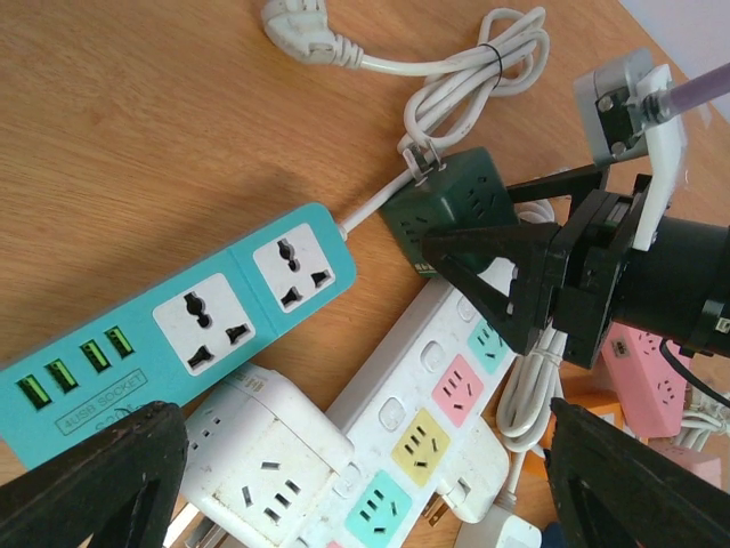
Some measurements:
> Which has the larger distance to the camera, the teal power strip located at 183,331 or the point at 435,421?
The point at 435,421 sits farther back.
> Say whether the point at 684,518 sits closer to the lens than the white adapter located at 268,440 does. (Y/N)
Y
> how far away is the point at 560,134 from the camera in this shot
It's 40.3 centimeters away.
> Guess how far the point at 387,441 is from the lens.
Its depth is about 24.3 centimeters.
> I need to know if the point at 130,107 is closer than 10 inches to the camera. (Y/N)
Y
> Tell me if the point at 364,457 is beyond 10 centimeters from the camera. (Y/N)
Y
